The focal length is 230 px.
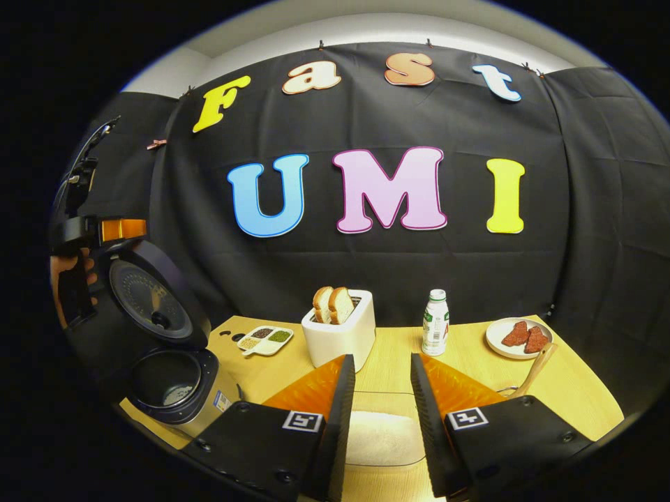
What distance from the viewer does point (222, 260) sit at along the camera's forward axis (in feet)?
2.631

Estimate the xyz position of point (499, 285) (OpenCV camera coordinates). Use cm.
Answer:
(62.2, 15.1, 67.7)

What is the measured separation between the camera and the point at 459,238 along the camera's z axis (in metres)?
0.683

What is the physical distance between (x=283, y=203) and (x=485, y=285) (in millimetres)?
819

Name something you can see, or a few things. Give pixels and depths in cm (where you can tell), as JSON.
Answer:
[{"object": "rice cooker", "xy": [169, 380]}, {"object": "small bottle", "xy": [435, 323], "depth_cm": 46.8}, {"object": "desk", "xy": [581, 390]}, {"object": "wooden spoon", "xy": [537, 366], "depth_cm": 18.4}, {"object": "white toaster", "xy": [340, 335], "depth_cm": 44.0}]

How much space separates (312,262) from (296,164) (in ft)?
1.322

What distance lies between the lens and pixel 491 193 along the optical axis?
2.057ft

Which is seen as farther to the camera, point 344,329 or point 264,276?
point 264,276

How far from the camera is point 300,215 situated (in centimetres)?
77.1

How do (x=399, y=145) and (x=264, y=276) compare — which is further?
(x=264, y=276)

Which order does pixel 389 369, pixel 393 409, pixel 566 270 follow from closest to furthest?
pixel 393 409
pixel 389 369
pixel 566 270

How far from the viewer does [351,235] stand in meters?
0.755

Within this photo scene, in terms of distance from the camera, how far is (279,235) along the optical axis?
0.792m

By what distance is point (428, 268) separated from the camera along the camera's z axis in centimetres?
72.4

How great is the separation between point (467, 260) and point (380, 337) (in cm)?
43.5

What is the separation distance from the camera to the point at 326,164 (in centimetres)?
72.3

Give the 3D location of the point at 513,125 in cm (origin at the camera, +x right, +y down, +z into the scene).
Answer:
(67.2, -60.4, 54.1)

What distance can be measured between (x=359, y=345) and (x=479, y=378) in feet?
1.008
